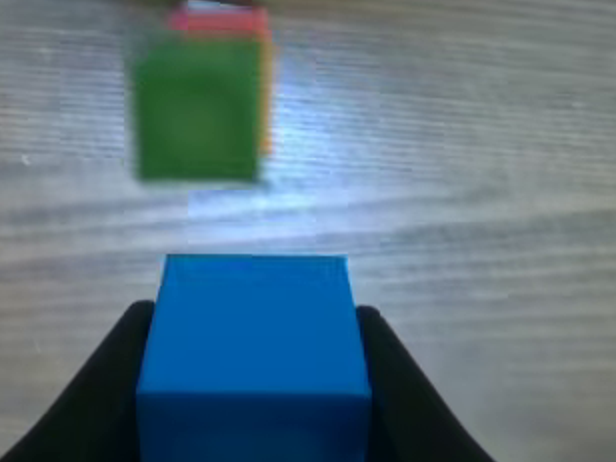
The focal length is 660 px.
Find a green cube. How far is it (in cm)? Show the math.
Pixel: (197, 75)
Edge pixels: (197, 39), (197, 179)
Size in pixels = 179 − 39 = 140 px
Real size ≈ 2.5 cm
Distance = focal length × real size / size in pixels = 660 × 2.5 / 140 = 11.8 cm
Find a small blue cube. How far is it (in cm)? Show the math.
Pixel: (255, 393)
Edge pixels: (141, 375), (365, 375)
Size in pixels = 365 − 141 = 224 px
Real size ≈ 2.6 cm
Distance = focal length × real size / size in pixels = 660 × 2.6 / 224 = 7.7 cm
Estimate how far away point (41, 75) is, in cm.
22.8
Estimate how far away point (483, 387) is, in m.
0.270
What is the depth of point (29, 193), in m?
0.243
